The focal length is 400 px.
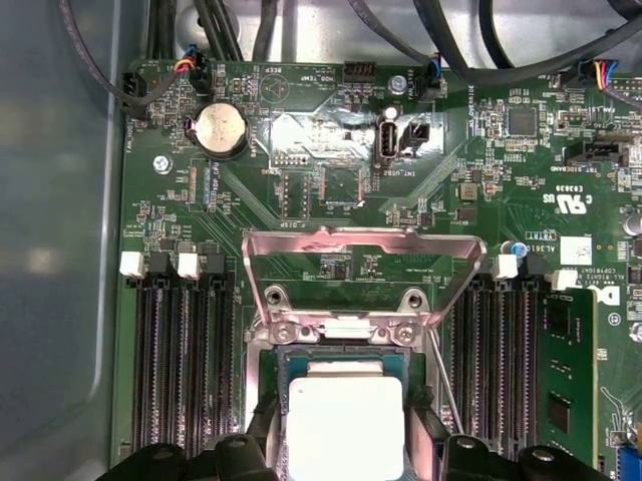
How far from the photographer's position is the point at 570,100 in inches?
6.45

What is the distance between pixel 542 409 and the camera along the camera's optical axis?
0.494 ft

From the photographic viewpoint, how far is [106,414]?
15.4cm

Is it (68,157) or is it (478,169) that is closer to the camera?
(68,157)

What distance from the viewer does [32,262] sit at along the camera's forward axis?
113 mm

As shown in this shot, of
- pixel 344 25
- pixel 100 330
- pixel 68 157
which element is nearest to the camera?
pixel 68 157

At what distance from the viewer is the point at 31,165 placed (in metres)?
0.111

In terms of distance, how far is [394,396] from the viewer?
14.3cm

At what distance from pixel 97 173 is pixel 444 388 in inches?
6.15

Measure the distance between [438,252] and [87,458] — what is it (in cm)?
15.3

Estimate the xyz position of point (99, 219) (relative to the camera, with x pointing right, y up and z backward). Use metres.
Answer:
(-0.083, 0.010, -0.148)

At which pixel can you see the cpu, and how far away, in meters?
(346, 420), 0.142 meters

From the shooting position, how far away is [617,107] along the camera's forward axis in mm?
164

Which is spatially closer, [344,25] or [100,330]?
[100,330]

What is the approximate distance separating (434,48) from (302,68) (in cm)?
6.2

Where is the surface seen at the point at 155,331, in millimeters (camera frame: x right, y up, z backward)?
(-64, -33, -154)

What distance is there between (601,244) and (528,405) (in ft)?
0.237

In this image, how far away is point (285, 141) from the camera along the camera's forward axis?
0.162m

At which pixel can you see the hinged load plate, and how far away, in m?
[341, 239], 0.156 m
